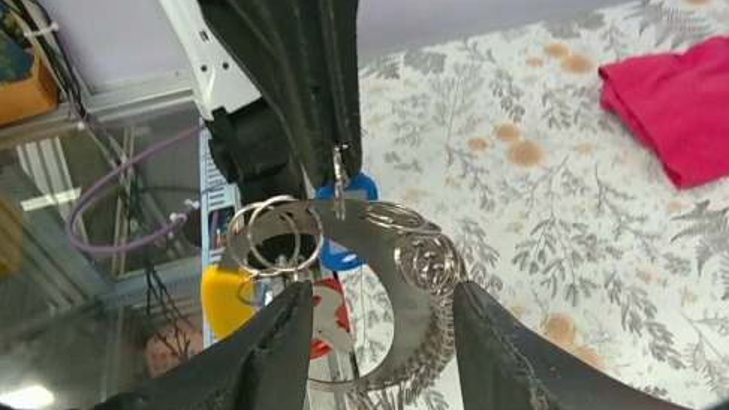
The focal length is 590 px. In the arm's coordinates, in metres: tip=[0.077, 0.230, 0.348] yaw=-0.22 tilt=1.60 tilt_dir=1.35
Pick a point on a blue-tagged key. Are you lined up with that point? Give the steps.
Blue-tagged key: at (337, 256)
Where the gripper would land if lowered vertically: (404, 382)
Error right in the image ≈ -0.018 m
Error up in the image ≈ 0.031 m
Image right, in the arm's axes = (cos(yaw), sin(yaw)) = (cos(-0.22), sin(-0.22)) = (0.976, -0.218)
Image up, in the arm's axes = (-sin(yaw), cos(yaw)) = (0.218, 0.976)
Move = error right × image right + error up × image up = -0.018 × (0.976, -0.218) + 0.031 × (0.218, 0.976) = (-0.011, 0.034) m
Target = tip + move = (0.077, 0.230) + (-0.011, 0.034) = (0.066, 0.264) m
Distance to move = √((-0.011)² + 0.034²) = 0.036 m
Lined up (within 0.02 m)? 0.036 ≥ 0.02, so no
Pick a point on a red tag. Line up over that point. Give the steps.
Red tag: at (330, 300)
Where the gripper would land if lowered vertically: (404, 382)
Error right in the image ≈ -0.021 m
Error up in the image ≈ 0.017 m
Image right, in the arm's axes = (cos(yaw), sin(yaw)) = (cos(-0.22), sin(-0.22)) = (0.976, -0.218)
Image up, in the arm's axes = (-sin(yaw), cos(yaw)) = (0.218, 0.976)
Move = error right × image right + error up × image up = -0.021 × (0.976, -0.218) + 0.017 × (0.218, 0.976) = (-0.017, 0.021) m
Target = tip + move = (0.077, 0.230) + (-0.017, 0.021) = (0.060, 0.251) m
Distance to move = √((-0.017)² + 0.021²) = 0.027 m
Lined up before the move (within 0.02 m)? 0.027 ≥ 0.02, so no
